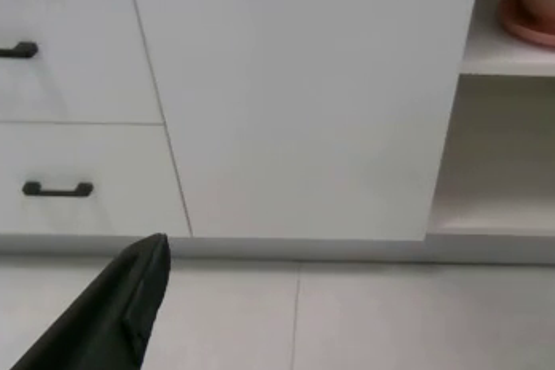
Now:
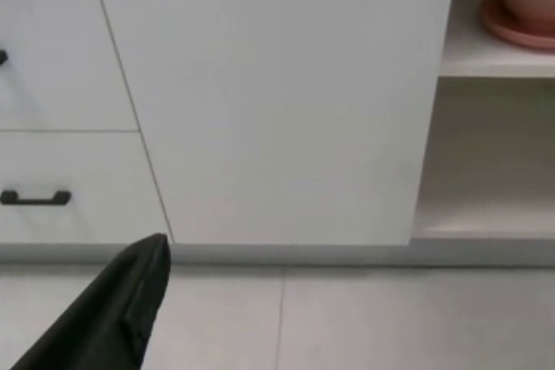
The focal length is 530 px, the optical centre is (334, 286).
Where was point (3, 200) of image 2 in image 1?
[27, 191]
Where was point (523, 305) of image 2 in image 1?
[536, 302]
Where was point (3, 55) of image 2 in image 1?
[34, 47]
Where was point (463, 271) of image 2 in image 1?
[476, 269]
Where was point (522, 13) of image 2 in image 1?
[541, 14]
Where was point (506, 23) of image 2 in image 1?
[525, 23]
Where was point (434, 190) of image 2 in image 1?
[451, 187]
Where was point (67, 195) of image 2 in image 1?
[90, 187]
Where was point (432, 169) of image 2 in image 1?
[447, 167]
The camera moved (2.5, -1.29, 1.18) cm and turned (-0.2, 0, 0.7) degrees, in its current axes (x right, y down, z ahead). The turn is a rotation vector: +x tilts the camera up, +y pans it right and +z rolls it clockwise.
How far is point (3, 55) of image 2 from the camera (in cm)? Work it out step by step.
In image 1: (34, 47)
Lens distortion: small
With the camera's turn undone = (34, 47) rotated by (0.2, 0, -0.7) degrees = (31, 48)
Shift in x = 31 - 3 = 28 px
Pixels from centre = 31 - 334 = -303 px
Depth = (focal length * move right - pixels from centre * move ahead) / shift = (530 * 2.5 - (-303) * 1.18) / 28 = (1325 - (-357.54)) / 28 = 1682.54 / 28 = 60.1 cm
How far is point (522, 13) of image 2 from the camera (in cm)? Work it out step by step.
In image 1: (541, 14)
Lens distortion: small
With the camera's turn undone = (541, 14) rotated by (0.2, 0, -0.7) degrees = (538, 9)
Shift in x = 538 - 522 = 16 px
Pixels from centre = 538 - 334 = 204 px
Depth = (focal length * move right - pixels from centre * move ahead) / shift = (530 * 2.5 - 204 * 1.18) / 16 = (1325 - 240.72) / 16 = 1084.28 / 16 = 67.8 cm
